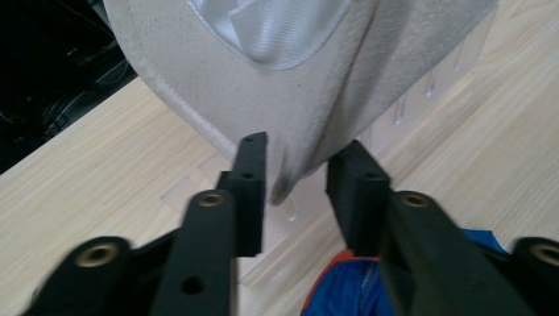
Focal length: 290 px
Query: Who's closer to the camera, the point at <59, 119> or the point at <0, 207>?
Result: The point at <0, 207>
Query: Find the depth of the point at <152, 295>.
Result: 6.3 centimetres
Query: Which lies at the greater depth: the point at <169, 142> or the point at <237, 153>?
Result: The point at <169, 142>
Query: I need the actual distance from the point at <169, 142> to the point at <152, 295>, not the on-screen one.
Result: 29.6 centimetres
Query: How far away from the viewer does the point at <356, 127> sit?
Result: 9.2 centimetres
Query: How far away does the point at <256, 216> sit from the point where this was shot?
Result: 8.4 centimetres
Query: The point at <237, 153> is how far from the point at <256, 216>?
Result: 2.5 centimetres
